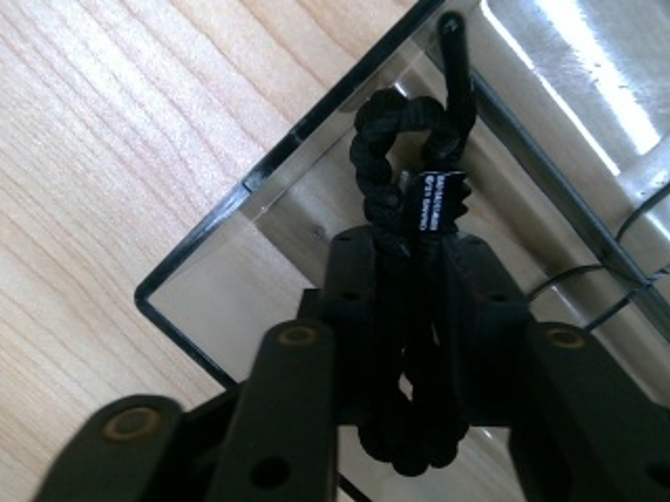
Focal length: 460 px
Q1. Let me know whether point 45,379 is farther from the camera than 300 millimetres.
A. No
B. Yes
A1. A

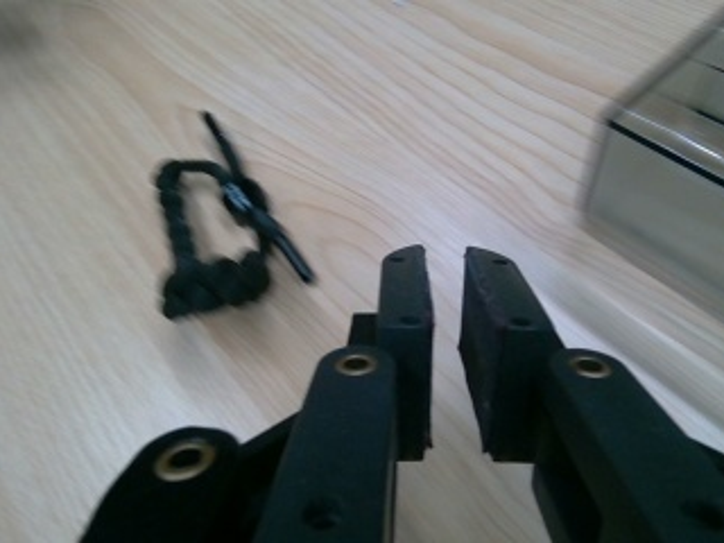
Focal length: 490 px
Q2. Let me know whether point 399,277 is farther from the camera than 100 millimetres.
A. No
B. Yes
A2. A

